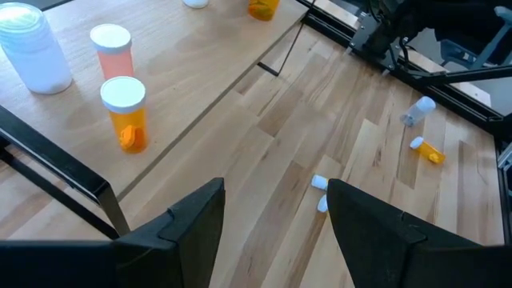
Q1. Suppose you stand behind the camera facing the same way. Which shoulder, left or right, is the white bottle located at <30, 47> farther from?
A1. right

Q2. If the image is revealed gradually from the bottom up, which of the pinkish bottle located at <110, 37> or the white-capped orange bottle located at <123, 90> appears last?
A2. the pinkish bottle

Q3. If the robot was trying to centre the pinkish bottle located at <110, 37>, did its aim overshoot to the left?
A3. no

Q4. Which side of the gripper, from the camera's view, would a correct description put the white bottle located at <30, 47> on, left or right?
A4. left

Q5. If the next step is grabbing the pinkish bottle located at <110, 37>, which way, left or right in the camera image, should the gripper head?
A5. left

